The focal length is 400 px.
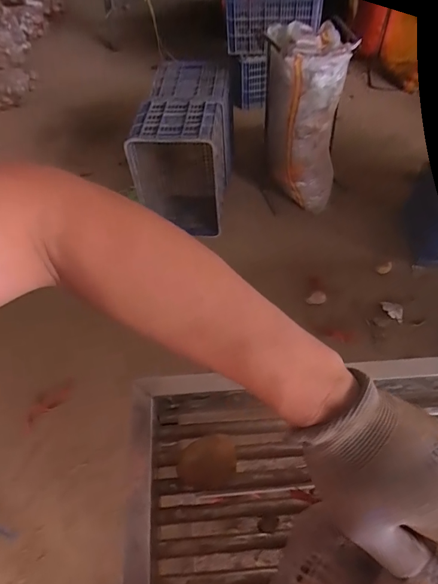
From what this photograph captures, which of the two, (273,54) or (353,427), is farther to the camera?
(273,54)

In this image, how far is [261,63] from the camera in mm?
2455

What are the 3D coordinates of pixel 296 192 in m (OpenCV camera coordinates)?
(0.360, -0.460, 1.858)

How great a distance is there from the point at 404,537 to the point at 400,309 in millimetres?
1462

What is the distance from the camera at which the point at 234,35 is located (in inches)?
96.45

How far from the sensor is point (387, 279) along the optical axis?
64.52 inches

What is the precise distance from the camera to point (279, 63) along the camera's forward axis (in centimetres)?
151.7

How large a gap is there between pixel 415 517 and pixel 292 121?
1.670 meters

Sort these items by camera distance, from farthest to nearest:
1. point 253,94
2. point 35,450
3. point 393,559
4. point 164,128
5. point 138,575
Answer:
point 253,94 → point 164,128 → point 35,450 → point 138,575 → point 393,559

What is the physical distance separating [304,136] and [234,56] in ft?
3.861

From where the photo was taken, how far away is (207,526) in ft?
3.630

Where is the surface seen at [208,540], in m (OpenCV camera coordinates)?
(-0.011, 0.265, 0.428)

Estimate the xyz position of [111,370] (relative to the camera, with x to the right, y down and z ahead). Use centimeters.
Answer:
(-37.0, 26.9, 137.9)

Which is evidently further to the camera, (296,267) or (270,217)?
(270,217)

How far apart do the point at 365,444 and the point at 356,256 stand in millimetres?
1582

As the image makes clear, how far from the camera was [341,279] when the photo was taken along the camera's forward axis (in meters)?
1.663

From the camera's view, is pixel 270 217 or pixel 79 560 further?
pixel 270 217

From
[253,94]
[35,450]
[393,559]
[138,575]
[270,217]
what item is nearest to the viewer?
[393,559]

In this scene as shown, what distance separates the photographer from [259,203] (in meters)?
1.979

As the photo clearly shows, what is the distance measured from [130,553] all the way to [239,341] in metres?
0.270

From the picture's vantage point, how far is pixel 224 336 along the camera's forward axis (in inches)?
10.50

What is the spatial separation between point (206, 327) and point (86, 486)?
124.6 centimetres

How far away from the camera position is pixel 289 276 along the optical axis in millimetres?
1699
